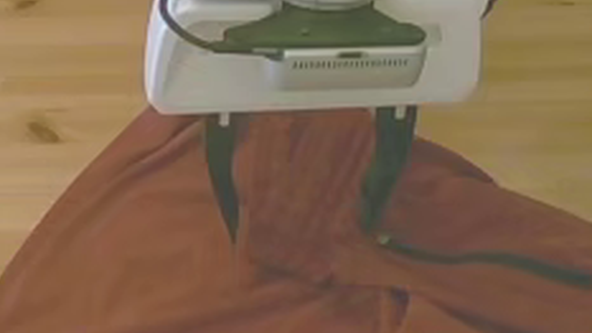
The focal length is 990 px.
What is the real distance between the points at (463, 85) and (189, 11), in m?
0.179
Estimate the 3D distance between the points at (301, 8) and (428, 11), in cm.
7.9
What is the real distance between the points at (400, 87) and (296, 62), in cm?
6.8
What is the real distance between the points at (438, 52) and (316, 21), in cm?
7.8
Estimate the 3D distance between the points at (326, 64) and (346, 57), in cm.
1.3
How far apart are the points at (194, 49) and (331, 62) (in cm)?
8.2
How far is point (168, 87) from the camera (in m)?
0.568
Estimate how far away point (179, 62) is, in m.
0.562
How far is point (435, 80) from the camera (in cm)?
59.5
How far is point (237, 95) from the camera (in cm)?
57.8
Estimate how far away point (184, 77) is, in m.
0.567
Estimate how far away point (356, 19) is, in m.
0.572
